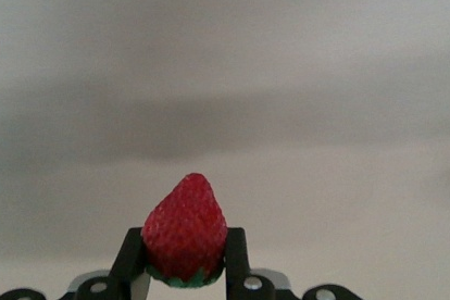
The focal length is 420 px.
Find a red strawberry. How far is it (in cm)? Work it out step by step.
Pixel: (184, 232)
Opposite edges: (174, 188), (196, 284)
Apparent size = √((196 - 174)² + (284 - 188)²) = 98 px
Actual size ≈ 3.2 cm
Distance from the camera = focal length · actual size / apparent size = 420 · 3.2 / 98 = 13.7 cm
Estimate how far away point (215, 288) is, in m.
0.30
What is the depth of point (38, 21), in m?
0.21
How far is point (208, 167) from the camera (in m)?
0.24
